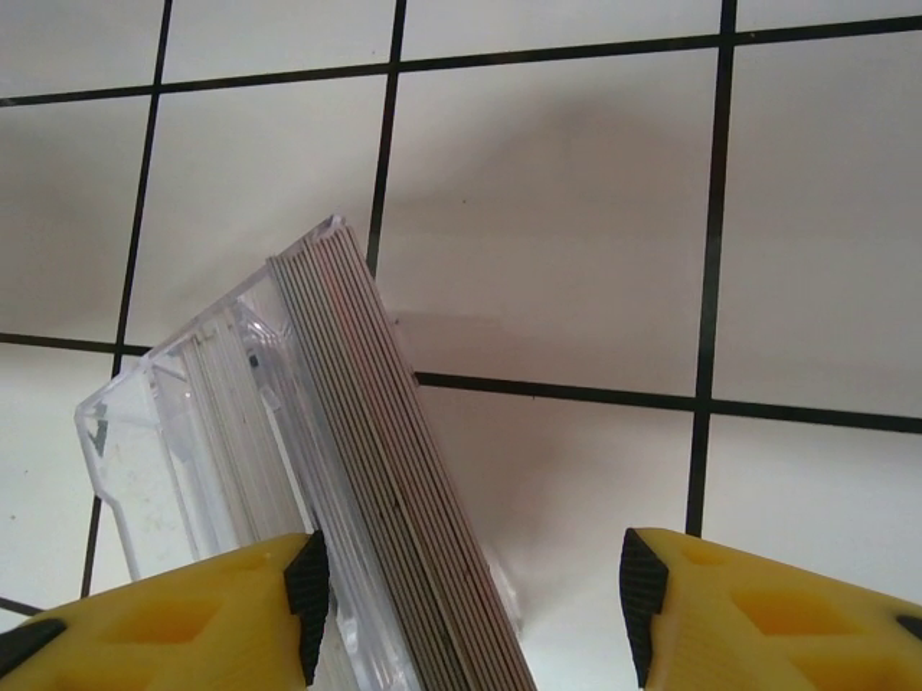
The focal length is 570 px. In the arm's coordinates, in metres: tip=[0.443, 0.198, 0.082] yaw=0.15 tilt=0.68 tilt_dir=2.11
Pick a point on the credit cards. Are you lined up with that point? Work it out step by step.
Credit cards: at (389, 475)
Where the gripper would land if lowered straight down: (473, 561)
Offset right in the image ~ -0.010 m
Offset up in the image ~ 0.014 m
Image right, in the arm's axes = (cos(yaw), sin(yaw)) = (cos(0.15), sin(0.15)) = (0.989, 0.149)
Image up, in the arm's axes = (-sin(yaw), cos(yaw)) = (-0.149, 0.989)
Move = offset right * image right + offset up * image up = -0.010 * (0.989, 0.149) + 0.014 * (-0.149, 0.989) = (-0.012, 0.012) m
New position = tip + move = (0.443, 0.198) + (-0.012, 0.012) = (0.431, 0.210) m
Distance to move = sqrt((-0.012)**2 + 0.012**2) = 0.017 m
Lined up (within 0.02 m)? 0.017 < 0.02, so yes
